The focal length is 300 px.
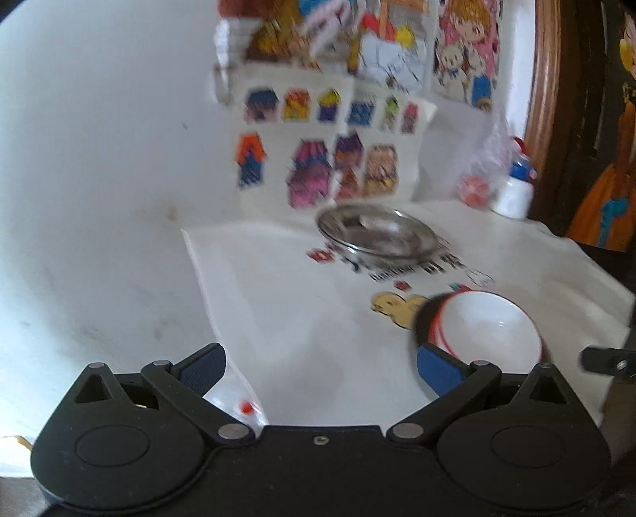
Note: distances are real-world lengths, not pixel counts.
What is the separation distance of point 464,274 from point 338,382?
9.86 inches

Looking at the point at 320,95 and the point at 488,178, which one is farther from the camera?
the point at 488,178

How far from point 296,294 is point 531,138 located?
0.725m

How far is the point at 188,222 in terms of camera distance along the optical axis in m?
0.387

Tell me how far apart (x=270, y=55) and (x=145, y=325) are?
450 mm

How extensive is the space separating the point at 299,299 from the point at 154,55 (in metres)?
0.343

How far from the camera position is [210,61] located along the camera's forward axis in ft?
0.926

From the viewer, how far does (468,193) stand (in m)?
0.601

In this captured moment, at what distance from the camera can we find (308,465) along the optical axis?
0.049 meters

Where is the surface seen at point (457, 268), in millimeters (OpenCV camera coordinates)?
(187, -8, 379)

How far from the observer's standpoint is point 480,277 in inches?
14.35

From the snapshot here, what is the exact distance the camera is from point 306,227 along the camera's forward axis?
0.430 meters

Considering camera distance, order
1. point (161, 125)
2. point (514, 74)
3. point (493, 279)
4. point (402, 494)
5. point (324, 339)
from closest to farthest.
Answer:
point (402, 494) < point (324, 339) < point (161, 125) < point (493, 279) < point (514, 74)

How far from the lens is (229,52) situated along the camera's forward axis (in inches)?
11.18

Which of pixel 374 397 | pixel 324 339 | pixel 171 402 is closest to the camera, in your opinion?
pixel 171 402

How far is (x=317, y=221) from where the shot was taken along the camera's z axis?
382 millimetres

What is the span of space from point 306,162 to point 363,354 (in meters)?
0.311

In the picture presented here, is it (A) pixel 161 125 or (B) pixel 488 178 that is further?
(B) pixel 488 178

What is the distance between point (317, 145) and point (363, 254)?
0.205 meters

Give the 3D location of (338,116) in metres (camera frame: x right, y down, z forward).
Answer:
(0.028, -0.243, 0.412)

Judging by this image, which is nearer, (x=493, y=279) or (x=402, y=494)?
(x=402, y=494)

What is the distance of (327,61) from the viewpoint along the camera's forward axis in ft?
1.156

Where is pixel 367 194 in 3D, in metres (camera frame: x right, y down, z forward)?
(0.084, -0.144, 0.518)
